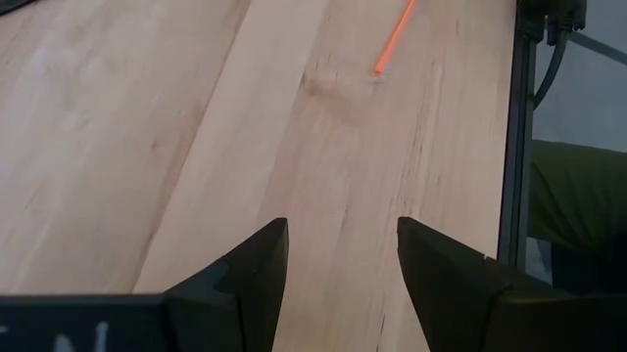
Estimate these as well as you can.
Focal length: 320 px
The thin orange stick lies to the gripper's right.
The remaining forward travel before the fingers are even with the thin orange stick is 14 cm.
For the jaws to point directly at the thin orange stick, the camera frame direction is up.
